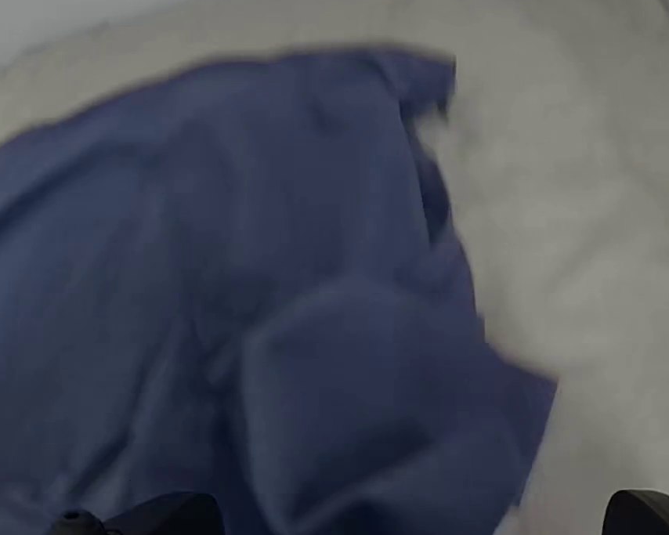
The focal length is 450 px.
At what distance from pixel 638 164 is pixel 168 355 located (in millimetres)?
311

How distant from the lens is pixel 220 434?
186 millimetres

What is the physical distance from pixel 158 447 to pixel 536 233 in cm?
22.0

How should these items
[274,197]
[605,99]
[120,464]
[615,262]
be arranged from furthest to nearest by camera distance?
[605,99] → [274,197] → [615,262] → [120,464]

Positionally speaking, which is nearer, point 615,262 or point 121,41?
point 615,262

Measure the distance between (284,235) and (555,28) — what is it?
400mm

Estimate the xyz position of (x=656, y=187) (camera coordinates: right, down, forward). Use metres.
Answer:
(0.203, -0.055, 0.231)

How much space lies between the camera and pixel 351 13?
527mm

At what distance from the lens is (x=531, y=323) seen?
19.2 cm

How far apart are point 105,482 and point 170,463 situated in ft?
0.121

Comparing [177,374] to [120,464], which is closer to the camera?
[120,464]

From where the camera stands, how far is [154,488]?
0.170 m

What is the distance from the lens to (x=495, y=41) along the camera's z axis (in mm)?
400

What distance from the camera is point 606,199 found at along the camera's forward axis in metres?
0.231

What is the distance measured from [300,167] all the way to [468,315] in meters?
0.150

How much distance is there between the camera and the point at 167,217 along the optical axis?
0.291 meters

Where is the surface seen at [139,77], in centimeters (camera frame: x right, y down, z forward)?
(-25.5, -23.9, 50.9)

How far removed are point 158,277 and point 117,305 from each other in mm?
30

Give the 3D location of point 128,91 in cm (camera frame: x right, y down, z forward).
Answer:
(-22.8, -18.8, 43.2)

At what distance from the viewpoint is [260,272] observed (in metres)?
0.238

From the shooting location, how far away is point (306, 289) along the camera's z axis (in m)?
0.222

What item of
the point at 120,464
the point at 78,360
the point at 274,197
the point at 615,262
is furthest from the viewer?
the point at 274,197
